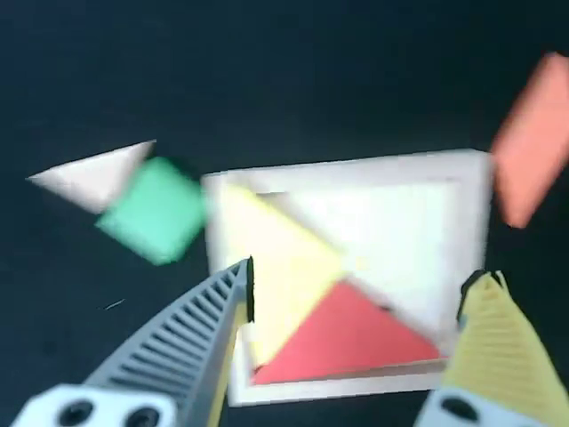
So how far away from us is the green square at [156, 209] in this picture?
[a] 0.20 metres
[b] 0.35 metres
[c] 0.11 metres
-> [a] 0.20 metres
If I'm looking through this camera, how far away is the yellow triangle at [276, 266]?
[a] 0.52 metres
[b] 0.21 metres
[c] 0.33 metres
[d] 0.13 metres
-> [b] 0.21 metres
Is the spot at pixel [430, 57] out past 0.4 metres from the camera?
[a] No
[b] Yes
-> [a] No
Find the depth of the spot at pixel [428, 387].
[a] 0.22 metres
[b] 0.10 metres
[c] 0.05 metres
-> [a] 0.22 metres
